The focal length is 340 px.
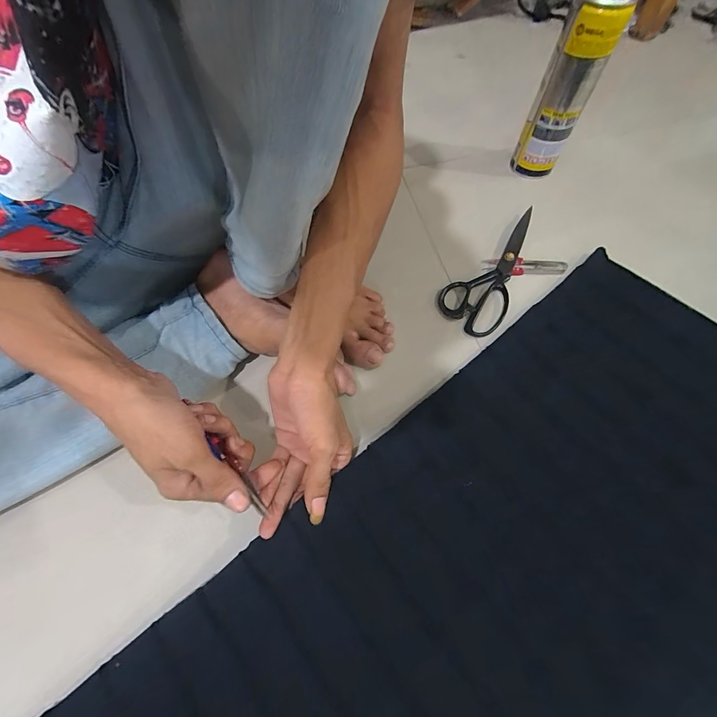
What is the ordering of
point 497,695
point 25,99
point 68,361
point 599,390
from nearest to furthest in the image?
point 25,99 → point 68,361 → point 497,695 → point 599,390

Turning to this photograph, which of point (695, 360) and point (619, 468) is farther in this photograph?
point (695, 360)

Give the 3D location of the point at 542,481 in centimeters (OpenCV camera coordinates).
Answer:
(18.4, 12.3, 33.8)

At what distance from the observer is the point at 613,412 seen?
0.37 m

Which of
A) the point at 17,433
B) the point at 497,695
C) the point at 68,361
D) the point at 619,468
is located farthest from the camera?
the point at 619,468

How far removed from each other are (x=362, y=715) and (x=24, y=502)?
0.37 m

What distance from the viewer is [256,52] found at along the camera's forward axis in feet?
0.52

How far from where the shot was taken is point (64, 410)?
1.060 feet

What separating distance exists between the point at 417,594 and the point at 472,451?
140mm

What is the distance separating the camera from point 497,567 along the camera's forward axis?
30.8cm

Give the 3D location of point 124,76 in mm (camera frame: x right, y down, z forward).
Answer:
(-135, -163, 195)

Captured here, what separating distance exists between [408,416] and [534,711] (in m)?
0.25

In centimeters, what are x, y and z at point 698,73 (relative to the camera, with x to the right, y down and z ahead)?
(69.6, -58.2, 69.0)

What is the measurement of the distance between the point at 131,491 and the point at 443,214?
52.5cm

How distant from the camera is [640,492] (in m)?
0.34

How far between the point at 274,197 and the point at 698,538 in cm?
49.2

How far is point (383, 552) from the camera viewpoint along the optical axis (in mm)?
305

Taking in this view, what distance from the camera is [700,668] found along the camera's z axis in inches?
10.87

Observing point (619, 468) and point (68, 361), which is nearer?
point (68, 361)

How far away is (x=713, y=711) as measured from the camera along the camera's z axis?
261 millimetres

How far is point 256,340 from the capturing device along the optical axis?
0.35 m

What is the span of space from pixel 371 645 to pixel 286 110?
1.252ft

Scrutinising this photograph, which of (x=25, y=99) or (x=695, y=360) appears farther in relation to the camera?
(x=695, y=360)
